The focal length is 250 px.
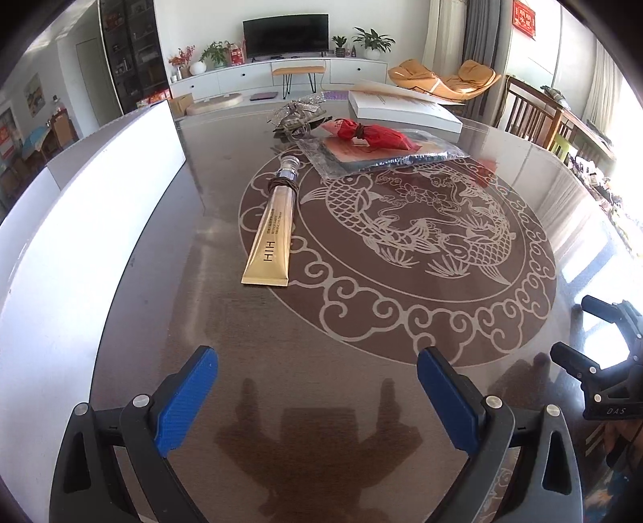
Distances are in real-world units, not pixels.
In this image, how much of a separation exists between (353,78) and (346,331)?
289.9 cm

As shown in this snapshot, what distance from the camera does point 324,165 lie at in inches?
9.90

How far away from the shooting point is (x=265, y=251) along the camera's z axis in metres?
0.184

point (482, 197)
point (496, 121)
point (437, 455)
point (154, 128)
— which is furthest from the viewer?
point (496, 121)

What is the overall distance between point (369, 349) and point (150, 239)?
22.7 cm

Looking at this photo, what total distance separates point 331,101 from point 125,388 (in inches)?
22.55

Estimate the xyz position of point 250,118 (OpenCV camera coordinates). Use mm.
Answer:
(-119, -294, 377)

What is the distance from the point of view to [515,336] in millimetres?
147

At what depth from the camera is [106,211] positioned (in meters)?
0.155

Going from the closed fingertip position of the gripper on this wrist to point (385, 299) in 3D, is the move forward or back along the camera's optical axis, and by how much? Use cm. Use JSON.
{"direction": "forward", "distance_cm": 4.0}

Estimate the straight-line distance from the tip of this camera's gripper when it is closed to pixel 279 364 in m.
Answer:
0.032

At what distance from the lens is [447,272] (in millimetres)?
182

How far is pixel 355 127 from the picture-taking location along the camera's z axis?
0.847ft

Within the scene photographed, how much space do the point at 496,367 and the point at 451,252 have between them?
105 mm

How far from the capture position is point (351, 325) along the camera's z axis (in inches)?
6.28

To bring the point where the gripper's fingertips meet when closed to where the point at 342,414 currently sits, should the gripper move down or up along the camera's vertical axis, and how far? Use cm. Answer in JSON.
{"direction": "down", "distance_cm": 4.4}

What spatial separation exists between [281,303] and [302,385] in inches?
2.30

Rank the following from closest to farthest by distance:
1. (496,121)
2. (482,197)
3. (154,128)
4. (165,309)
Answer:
(165,309)
(154,128)
(482,197)
(496,121)

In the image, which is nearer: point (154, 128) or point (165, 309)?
point (165, 309)

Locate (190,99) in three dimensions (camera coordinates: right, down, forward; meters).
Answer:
(-1.401, -2.020, 1.999)

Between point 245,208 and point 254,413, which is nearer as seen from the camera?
point 254,413

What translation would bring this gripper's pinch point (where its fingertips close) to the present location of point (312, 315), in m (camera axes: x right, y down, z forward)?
(-0.002, -0.011, 0.034)

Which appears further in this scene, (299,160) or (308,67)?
(308,67)

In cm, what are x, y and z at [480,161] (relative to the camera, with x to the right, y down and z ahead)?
(26.5, -18.8, 29.9)

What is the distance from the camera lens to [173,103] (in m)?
1.838

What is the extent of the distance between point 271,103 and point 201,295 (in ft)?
1.532

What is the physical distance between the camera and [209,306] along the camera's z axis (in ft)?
0.555
